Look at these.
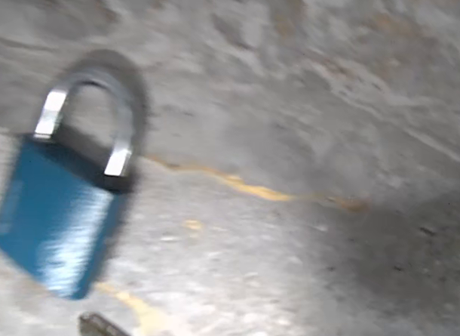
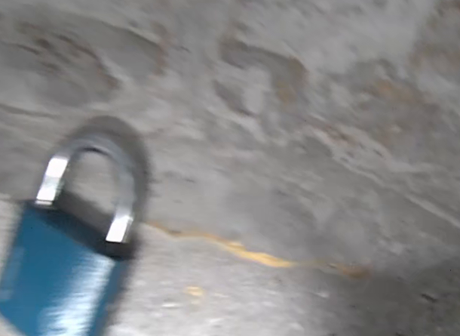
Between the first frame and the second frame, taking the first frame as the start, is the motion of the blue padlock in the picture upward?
No.
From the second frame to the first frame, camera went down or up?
Down.
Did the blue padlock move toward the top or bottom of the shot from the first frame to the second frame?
Bottom.
